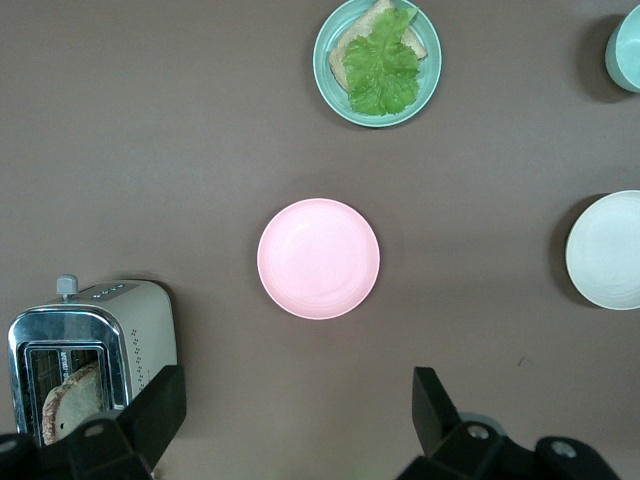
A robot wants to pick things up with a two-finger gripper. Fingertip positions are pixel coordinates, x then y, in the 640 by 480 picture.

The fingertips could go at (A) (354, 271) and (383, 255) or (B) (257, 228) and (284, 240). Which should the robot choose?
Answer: B

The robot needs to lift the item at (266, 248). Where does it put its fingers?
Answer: [[354, 261], [383, 263]]

